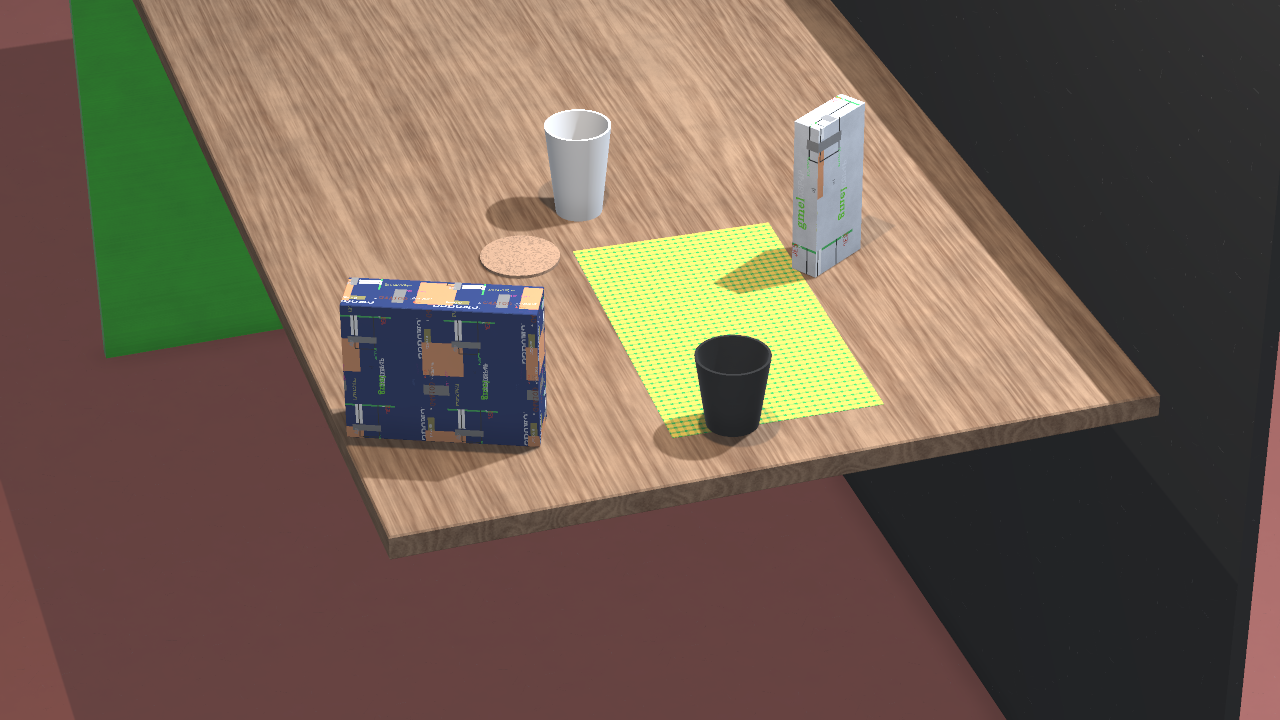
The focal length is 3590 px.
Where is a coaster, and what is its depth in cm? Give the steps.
Location: (520, 257)
Edge pixels: (480, 257), (559, 257)
Span in pixels = 559 - 480 = 79 px
True span ~ 9.2 cm
Depth = focal length * true span / span in pixels = 3590 * 9.2 / 79 = 418.1 cm
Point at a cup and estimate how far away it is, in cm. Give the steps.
Location: (578, 162)
Edge pixels: (577, 109), (577, 220)
Span in pixels = 220 - 109 = 111 px
True span ~ 13.2 cm
Depth = focal length * true span / span in pixels = 3590 * 13.2 / 111 = 426.9 cm
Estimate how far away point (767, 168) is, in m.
4.36
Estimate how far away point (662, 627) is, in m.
5.09
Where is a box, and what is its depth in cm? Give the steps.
Location: (827, 185)
Edge pixels: (824, 271), (830, 100)
Span in pixels = sqrt((830 - 824)**2 + (271 - 100)**2) = 171 px
True span ~ 20.3 cm
Depth = focal length * true span / span in pixels = 3590 * 20.3 / 171 = 426.2 cm
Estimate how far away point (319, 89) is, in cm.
454.5
